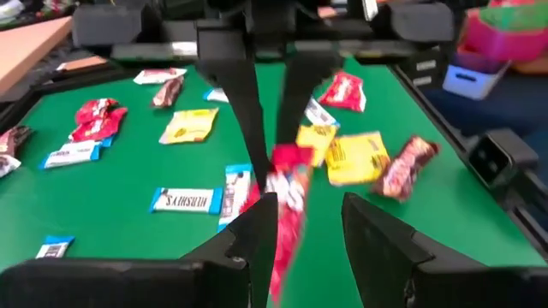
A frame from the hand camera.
Tell me how wide the yellow packet at (356, 156) is.
[A] 10.9 centimetres [B] 7.4 centimetres
Answer: B
Next, the distance between the red packet at (343, 95) and the yellow Sour Patch bag at (317, 135).
[A] 5.6 centimetres [B] 10.9 centimetres
Answer: B
Between the red packet at (343, 95) and the yellow packet at (356, 156), which is further from where the shot was taken?
[A] the yellow packet [B] the red packet
Answer: B
